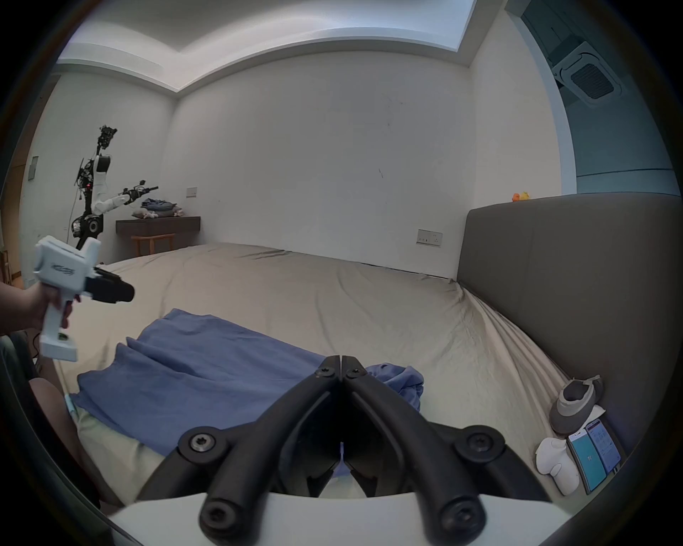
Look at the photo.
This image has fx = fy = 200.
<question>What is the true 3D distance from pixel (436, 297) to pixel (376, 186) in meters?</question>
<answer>0.85</answer>
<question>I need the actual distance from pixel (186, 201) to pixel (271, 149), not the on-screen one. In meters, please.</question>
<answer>1.08</answer>
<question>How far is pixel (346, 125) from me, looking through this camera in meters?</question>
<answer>1.21</answer>
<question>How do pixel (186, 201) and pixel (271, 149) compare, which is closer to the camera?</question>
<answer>pixel (271, 149)</answer>
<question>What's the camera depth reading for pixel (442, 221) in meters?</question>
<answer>1.24</answer>
